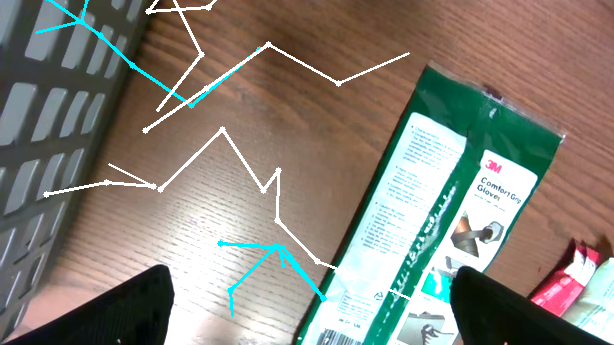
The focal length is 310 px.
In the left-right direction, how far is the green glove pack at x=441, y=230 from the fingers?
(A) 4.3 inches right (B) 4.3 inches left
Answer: A
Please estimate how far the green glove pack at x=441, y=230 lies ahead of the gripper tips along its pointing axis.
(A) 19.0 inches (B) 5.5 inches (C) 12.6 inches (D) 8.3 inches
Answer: B
